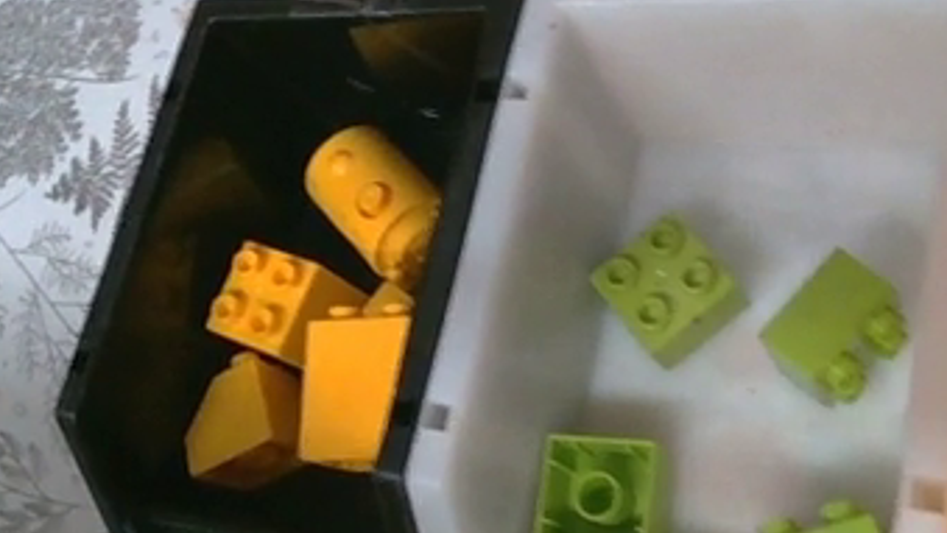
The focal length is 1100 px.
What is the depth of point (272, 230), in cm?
38.5
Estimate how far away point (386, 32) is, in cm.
32.6
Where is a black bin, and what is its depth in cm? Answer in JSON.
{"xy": [275, 73], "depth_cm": 37.0}
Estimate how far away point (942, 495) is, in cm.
21.2
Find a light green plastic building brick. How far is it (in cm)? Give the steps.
Position in the image: (671, 291)
Edges: (632, 242), (708, 335)
Size in pixels = sqrt((708 - 632)**2 + (335 - 242)**2) = 120 px
Actual size ~ 3.5 cm
Distance = focal length * actual size / size in pixels = 1100 * 3.5 / 120 = 32.1 cm
